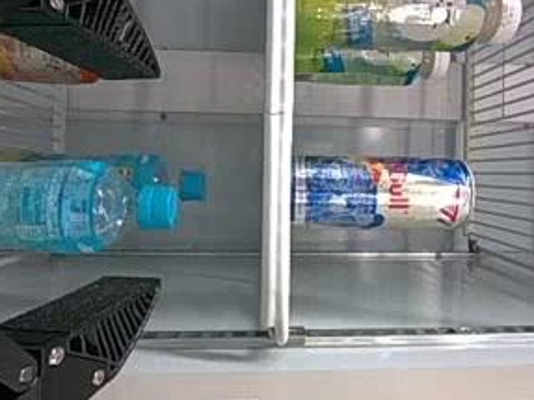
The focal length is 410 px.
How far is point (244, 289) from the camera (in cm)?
37.6
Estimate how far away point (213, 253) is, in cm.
52.0
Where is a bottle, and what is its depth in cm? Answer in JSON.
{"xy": [56, 207], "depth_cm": 25.2}
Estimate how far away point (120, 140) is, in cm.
54.4
